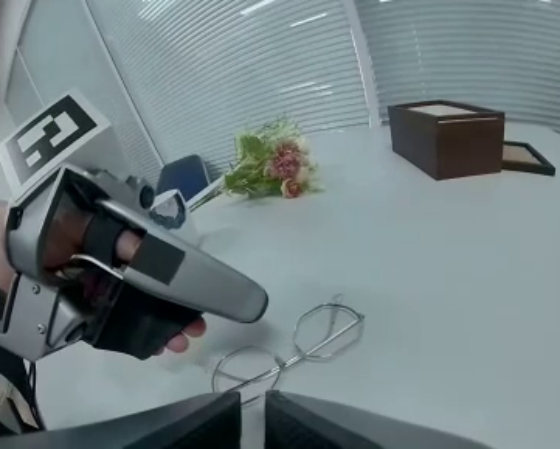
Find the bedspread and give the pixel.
not found

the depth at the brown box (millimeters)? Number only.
311

